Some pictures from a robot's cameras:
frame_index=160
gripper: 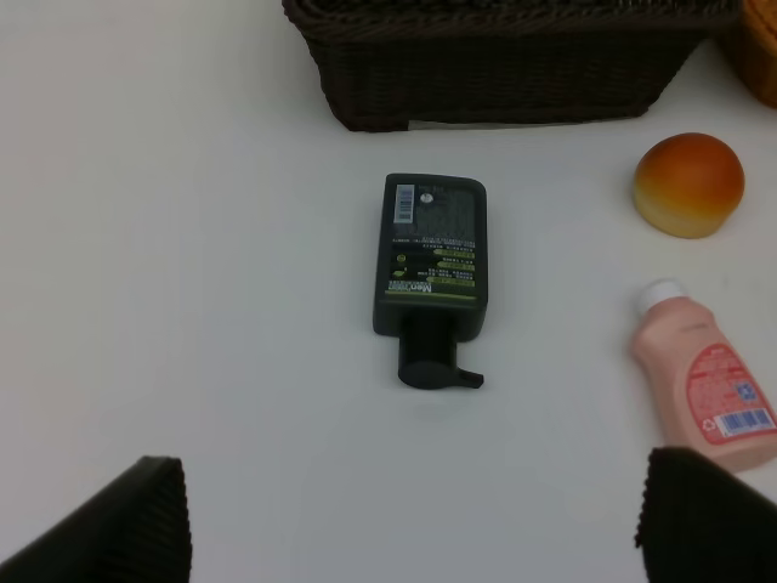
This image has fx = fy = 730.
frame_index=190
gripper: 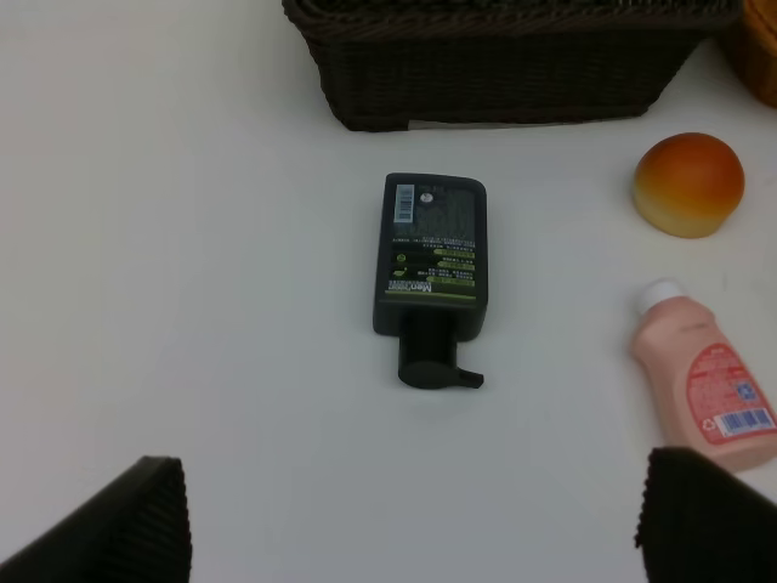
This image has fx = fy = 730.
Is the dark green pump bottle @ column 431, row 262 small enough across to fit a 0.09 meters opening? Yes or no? Yes
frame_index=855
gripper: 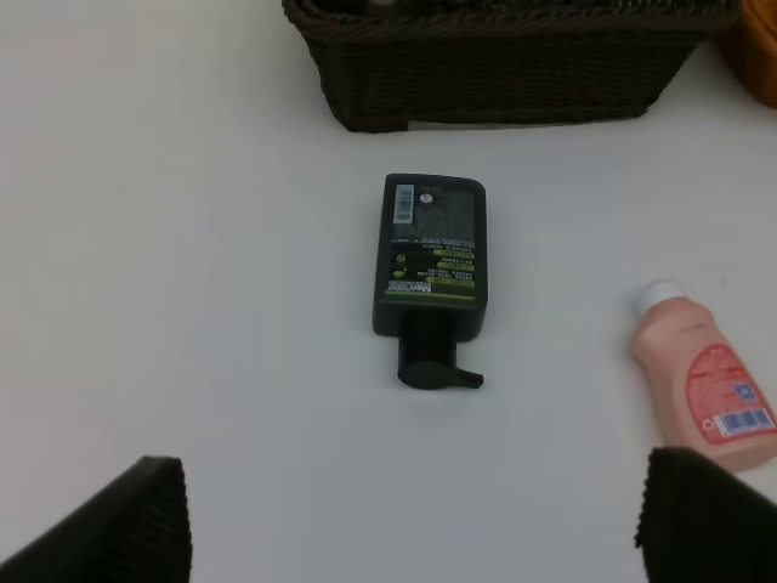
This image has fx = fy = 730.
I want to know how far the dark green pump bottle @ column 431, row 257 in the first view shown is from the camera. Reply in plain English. Roughly 0.419 meters.
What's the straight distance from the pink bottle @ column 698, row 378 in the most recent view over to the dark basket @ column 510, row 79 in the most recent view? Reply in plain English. Somewhere around 0.231 meters.
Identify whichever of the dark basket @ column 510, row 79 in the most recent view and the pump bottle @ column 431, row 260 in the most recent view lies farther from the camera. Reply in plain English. It's the dark basket.
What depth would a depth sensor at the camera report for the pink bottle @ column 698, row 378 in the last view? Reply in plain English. The depth is 0.388 meters.
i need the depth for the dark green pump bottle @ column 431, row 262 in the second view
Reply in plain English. I'd estimate 0.417 meters.
